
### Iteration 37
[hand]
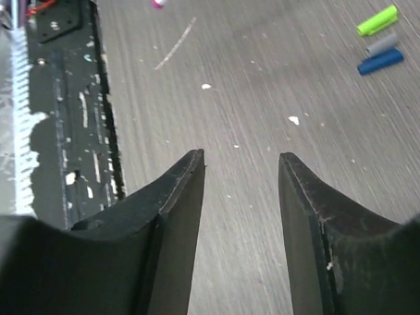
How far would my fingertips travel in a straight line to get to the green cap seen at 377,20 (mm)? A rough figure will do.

271


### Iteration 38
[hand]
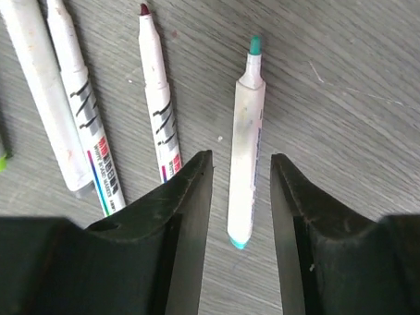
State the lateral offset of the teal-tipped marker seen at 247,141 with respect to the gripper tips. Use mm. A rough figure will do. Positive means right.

3

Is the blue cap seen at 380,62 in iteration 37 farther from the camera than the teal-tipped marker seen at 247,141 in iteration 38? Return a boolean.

true

